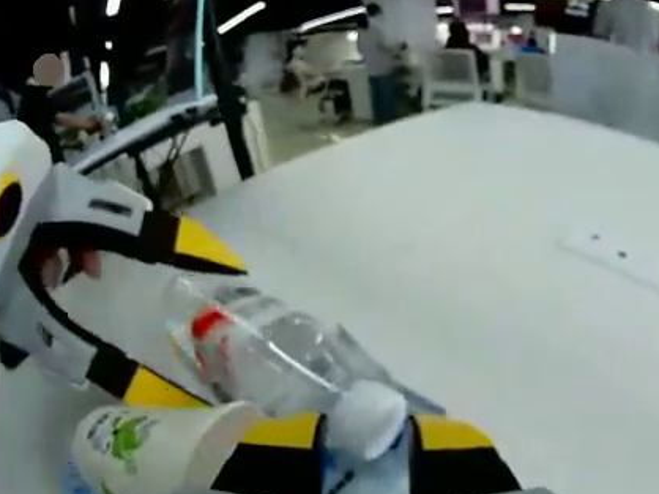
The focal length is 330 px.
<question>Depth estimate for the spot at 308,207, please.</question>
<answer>It's roughly 39.1 centimeters from the lens.</answer>
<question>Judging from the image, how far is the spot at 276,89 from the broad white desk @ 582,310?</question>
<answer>The distance is about 551.4 centimeters.</answer>
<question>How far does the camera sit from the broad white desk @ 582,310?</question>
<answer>17.9 centimeters from the camera.</answer>
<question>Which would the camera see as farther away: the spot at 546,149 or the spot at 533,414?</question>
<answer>The spot at 546,149, I'd say.</answer>
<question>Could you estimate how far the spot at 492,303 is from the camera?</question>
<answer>20.7 centimeters.</answer>
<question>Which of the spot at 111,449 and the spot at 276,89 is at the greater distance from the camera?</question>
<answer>The spot at 276,89 sits farther back.</answer>
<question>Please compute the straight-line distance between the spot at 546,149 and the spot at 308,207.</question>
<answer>About 39.1 centimeters.</answer>
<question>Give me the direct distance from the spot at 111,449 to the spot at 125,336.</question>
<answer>Just about 19.8 centimeters.</answer>
